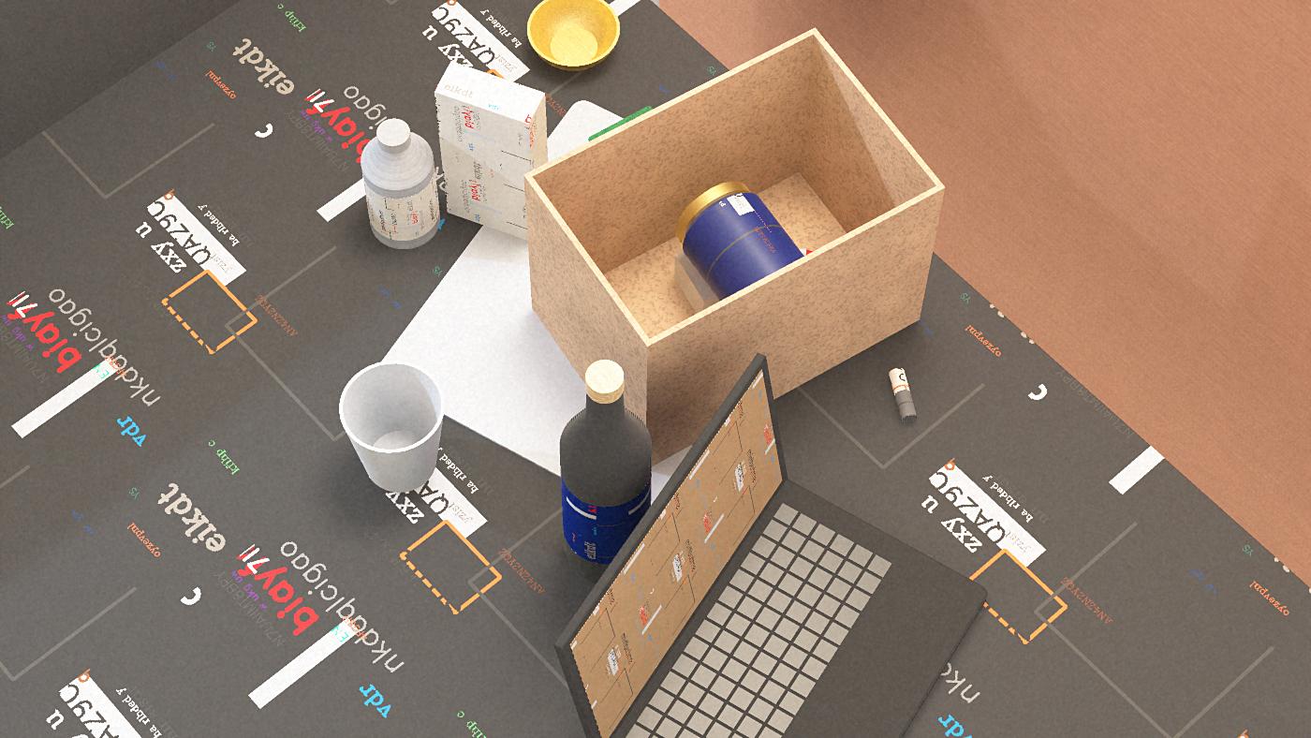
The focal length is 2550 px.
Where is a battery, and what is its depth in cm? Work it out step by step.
Pixel: (903, 395)
Edges: (895, 368), (910, 421)
Span in pixels = sqrt((910 - 895)^2 + (421 - 368)^2) = 55 px
True span ≈ 5.3 cm
Distance from the camera = focal length * true span / span in pixels = 2550 * 5.3 / 55 = 245.7 cm
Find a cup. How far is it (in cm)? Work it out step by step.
Pixel: (394, 422)
Edges: (371, 365), (428, 479)
Span in pixels = sqrt((428 - 371)^2 + (479 - 365)^2) = 127 px
True span ≈ 11.4 cm
Distance from the camera = focal length * true span / span in pixels = 2550 * 11.4 / 127 = 228.9 cm
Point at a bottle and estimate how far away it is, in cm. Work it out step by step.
Pixel: (603, 473)
Edges: (560, 471), (651, 471)
Span in pixels = 651 - 560 = 91 px
True span ≈ 7.4 cm
Distance from the camera = focal length * true span / span in pixels = 2550 * 7.4 / 91 = 207.4 cm
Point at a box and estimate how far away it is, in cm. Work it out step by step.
Pixel: (489, 145)
Edges: (439, 138), (543, 164)
Span in pixels = sqrt((543 - 439)^2 + (164 - 138)^2) = 107 px
True span ≈ 9.8 cm
Distance from the camera = focal length * true span / span in pixels = 2550 * 9.8 / 107 = 233.6 cm
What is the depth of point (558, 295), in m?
2.27
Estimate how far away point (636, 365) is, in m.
2.15
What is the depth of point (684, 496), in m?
2.08
